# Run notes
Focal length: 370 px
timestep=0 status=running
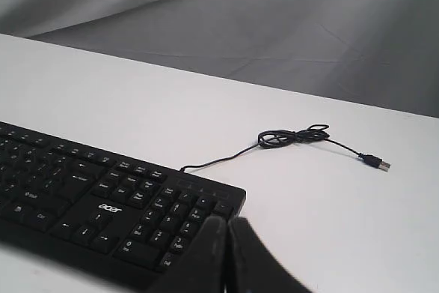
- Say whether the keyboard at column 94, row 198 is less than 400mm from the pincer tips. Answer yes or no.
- yes
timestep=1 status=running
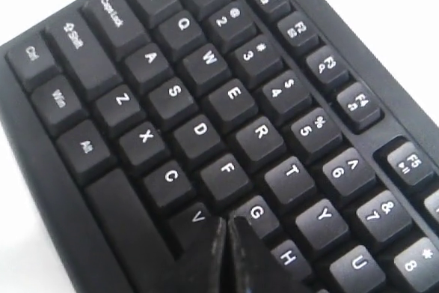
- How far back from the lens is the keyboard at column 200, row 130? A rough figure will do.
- 140mm
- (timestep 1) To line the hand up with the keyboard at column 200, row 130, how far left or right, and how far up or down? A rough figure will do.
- left by 9mm; up by 35mm
